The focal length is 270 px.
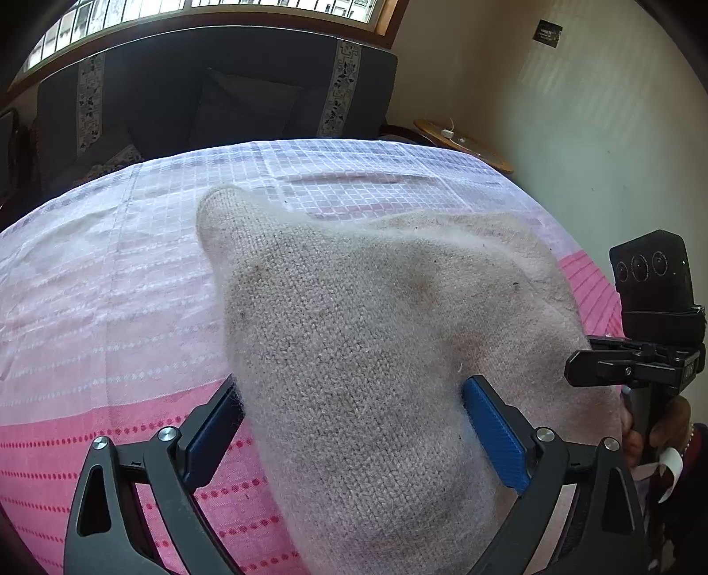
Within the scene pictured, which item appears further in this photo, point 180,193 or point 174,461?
point 180,193

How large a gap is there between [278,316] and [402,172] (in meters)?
0.335

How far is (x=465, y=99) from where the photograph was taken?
1260mm

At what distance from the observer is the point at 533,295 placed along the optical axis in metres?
0.139

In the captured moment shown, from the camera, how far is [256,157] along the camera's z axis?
0.277m

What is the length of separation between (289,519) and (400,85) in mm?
1568

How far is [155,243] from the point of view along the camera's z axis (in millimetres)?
165

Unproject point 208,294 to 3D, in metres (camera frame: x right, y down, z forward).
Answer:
(-0.090, -0.003, 0.150)

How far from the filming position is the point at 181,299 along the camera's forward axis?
143mm

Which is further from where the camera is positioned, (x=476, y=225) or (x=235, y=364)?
(x=476, y=225)

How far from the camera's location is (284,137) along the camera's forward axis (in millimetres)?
892

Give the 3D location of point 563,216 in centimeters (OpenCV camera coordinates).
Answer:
(109.5, -43.0, 106.8)

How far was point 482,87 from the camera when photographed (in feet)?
3.707

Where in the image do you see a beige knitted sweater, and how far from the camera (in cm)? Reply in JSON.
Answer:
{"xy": [363, 354], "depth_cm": 7.7}

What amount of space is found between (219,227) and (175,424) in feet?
0.313

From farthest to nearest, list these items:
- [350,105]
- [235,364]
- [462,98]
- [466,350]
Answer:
1. [462,98]
2. [350,105]
3. [466,350]
4. [235,364]

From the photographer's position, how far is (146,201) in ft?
0.624

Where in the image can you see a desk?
(111, 300)

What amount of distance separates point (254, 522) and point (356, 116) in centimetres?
124.9
